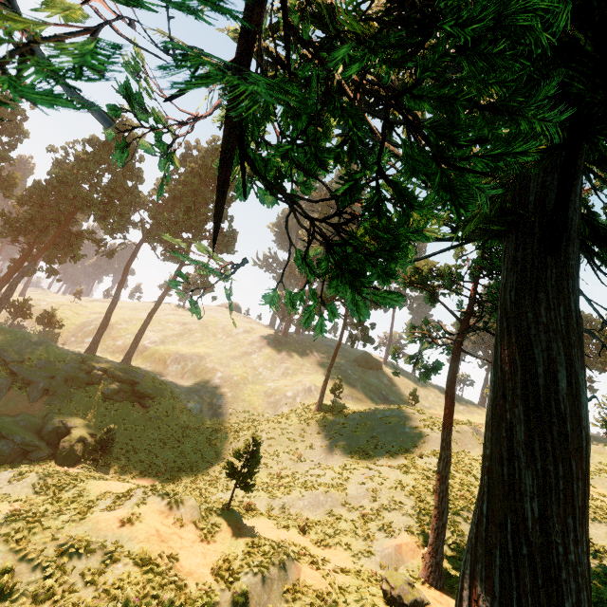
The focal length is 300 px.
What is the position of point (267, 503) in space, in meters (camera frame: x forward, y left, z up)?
(18.78, 2.20, -12.35)

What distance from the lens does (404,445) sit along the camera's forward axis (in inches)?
1054

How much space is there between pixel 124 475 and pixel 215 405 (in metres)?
13.3

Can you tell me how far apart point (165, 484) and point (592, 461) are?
120 ft

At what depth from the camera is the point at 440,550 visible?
1271 cm

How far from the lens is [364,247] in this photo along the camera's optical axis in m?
2.61

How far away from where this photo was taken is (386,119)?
5.53 ft

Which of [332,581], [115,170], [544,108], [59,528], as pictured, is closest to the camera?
[544,108]

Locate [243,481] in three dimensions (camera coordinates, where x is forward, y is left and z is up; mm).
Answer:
(14039, 2786, -8226)

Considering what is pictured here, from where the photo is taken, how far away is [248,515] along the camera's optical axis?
16.8m

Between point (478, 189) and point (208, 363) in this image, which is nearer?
point (478, 189)

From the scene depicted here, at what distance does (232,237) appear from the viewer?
150 ft

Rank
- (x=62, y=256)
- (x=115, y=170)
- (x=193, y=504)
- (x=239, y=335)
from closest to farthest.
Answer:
1. (x=193, y=504)
2. (x=115, y=170)
3. (x=62, y=256)
4. (x=239, y=335)

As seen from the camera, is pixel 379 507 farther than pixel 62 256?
No

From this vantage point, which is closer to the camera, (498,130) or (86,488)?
(498,130)

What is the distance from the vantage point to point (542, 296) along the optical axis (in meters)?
5.34

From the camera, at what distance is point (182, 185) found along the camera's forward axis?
45562 mm

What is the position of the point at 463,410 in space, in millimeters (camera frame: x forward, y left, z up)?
(58312, -30705, -20500)

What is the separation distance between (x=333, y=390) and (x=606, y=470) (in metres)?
25.1

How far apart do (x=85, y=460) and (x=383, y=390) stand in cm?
4164

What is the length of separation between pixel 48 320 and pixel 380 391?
5147cm

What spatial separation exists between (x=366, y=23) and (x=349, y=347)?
3094 inches

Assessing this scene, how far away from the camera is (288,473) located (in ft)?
81.2
